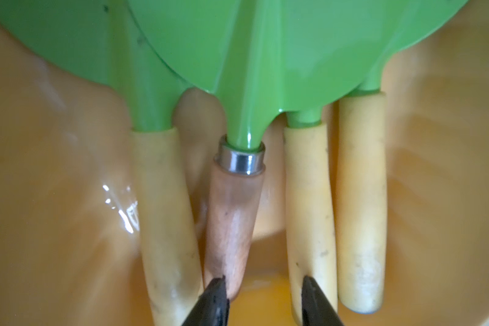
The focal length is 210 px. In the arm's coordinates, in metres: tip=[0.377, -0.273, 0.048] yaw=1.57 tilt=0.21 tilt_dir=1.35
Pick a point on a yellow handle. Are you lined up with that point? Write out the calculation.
Yellow handle: at (305, 178)
Where the gripper would land: (253, 239)
Offset right in the picture ≈ 0.018 m
Offset up in the picture ≈ 0.051 m
Picture right, in the arm's axes = (cos(yaw), sin(yaw)) = (cos(1.57), sin(1.57)) = (0.001, 1.000)
Picture up, in the arm's axes = (-sin(yaw), cos(yaw)) = (-1.000, 0.001)
Move = offset right × picture right + offset up × picture up = 0.018 × (0.001, 1.000) + 0.051 × (-1.000, 0.001) = (-0.051, 0.018) m
Target = tip + move = (0.377, -0.273) + (-0.051, 0.018) = (0.326, -0.255) m
Distance to move = √((-0.051)² + 0.018²) = 0.054 m
Lined up (within 0.02 m)? 0.054 ≥ 0.02, so no
